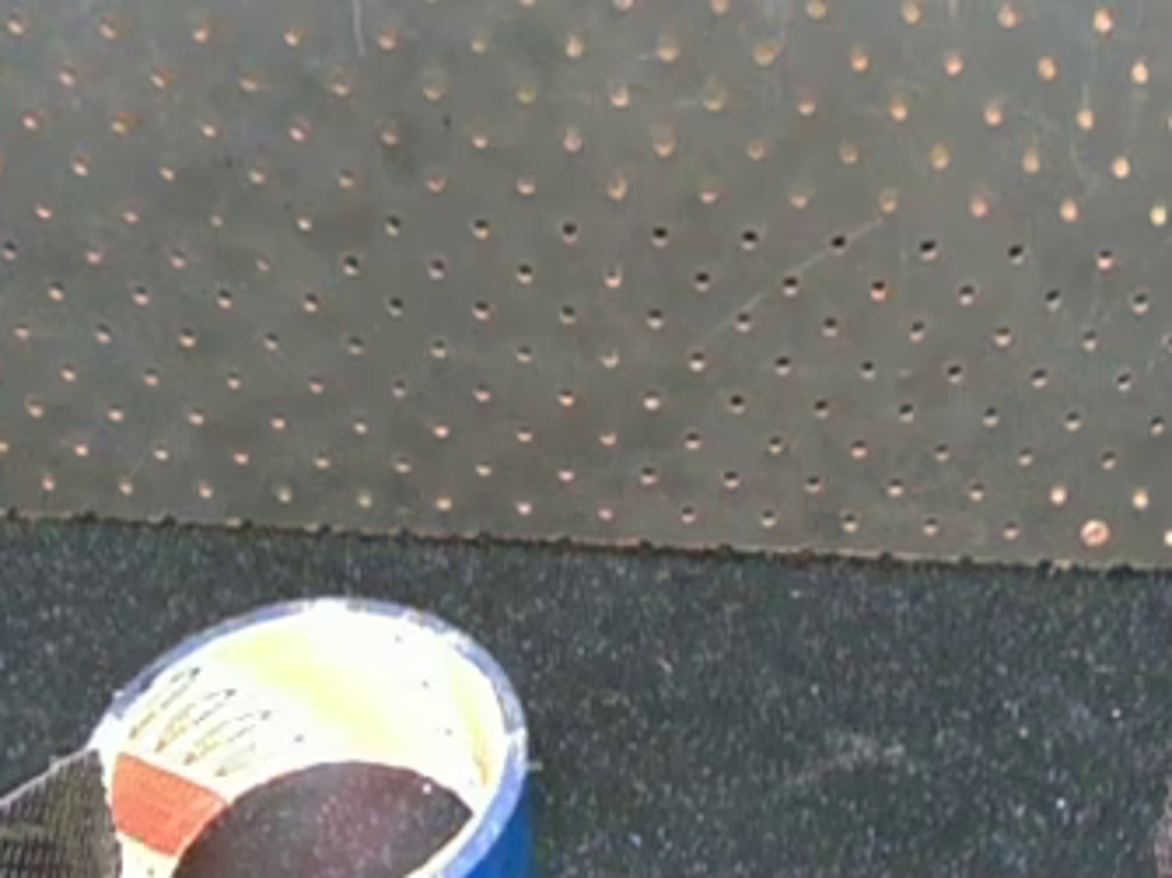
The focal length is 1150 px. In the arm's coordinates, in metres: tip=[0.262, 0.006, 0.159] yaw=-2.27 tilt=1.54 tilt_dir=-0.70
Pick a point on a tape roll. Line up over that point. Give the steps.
Tape roll: pixel (320, 799)
Going straight down, the gripper lands: below the picture
Offset right in the picture ≈ -0.077 m
Offset up in the picture ≈ 0.123 m
Picture right, in the arm's axes = (cos(yaw), sin(yaw)) = (cos(-2.27), sin(-2.27)) = (-0.644, -0.765)
Picture up, in the arm's axes = (-sin(yaw), cos(yaw)) = (0.765, -0.644)
Move = offset right × picture right + offset up × picture up = -0.077 × (-0.644, -0.765) + 0.123 × (0.765, -0.644) = (0.144, -0.020) m
New position = tip + move = (0.262, 0.006) + (0.144, -0.020) = (0.406, -0.014) m
Distance to move = √(0.144² + (-0.020)²) = 0.145 m
Lined up already (within 0.02 m)? 0.145 ≥ 0.02, so no
